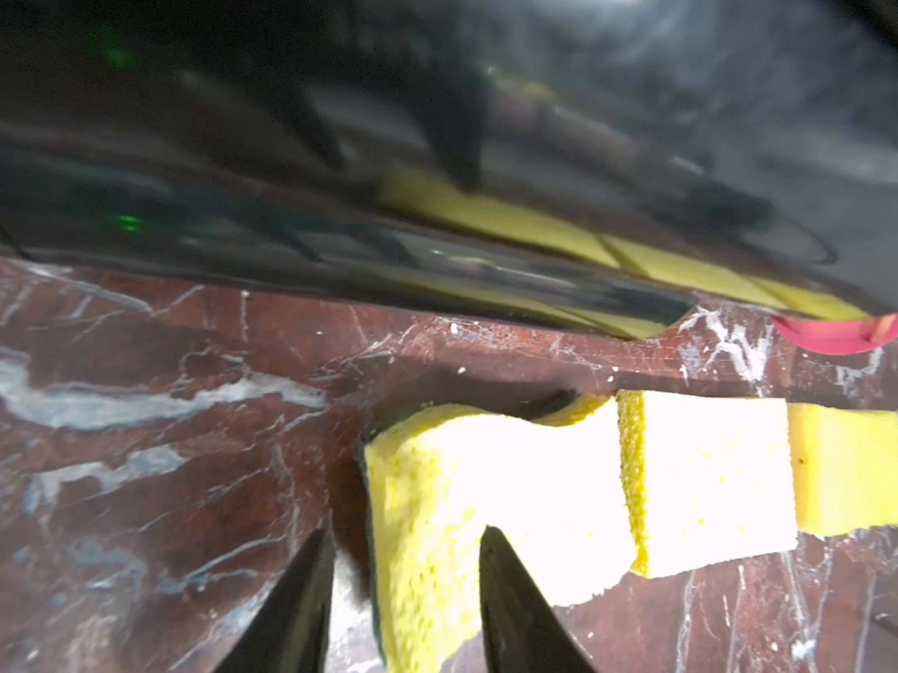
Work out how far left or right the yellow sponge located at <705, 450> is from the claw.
right by 148 millimeters
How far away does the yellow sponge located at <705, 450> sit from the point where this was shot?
around 186 millimeters
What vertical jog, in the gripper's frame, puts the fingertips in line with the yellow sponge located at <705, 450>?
down by 43 millimeters
